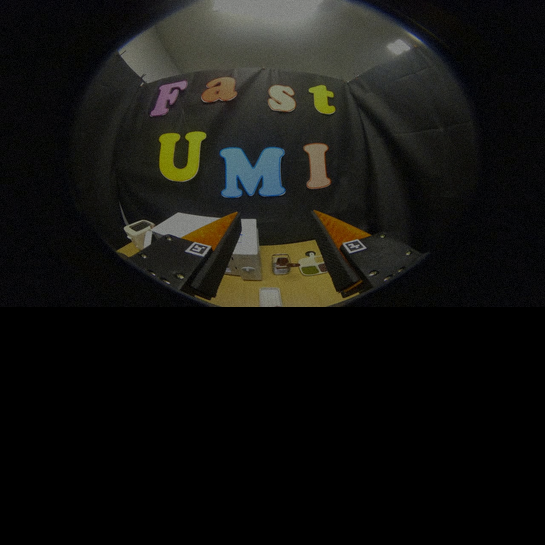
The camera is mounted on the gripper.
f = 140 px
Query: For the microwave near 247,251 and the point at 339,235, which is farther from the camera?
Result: microwave near 247,251
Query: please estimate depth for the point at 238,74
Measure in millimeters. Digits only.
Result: 741
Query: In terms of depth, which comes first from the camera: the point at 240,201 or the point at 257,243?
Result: point at 257,243
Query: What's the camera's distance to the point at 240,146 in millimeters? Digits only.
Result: 692
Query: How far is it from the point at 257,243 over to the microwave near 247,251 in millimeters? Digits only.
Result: 83
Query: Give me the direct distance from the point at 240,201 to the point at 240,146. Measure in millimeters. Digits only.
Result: 326
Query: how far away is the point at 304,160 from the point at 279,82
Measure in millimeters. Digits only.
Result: 604
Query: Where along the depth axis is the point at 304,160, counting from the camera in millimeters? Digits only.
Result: 751
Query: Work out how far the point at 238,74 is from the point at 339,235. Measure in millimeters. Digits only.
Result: 995
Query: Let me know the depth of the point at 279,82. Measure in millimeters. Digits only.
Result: 795
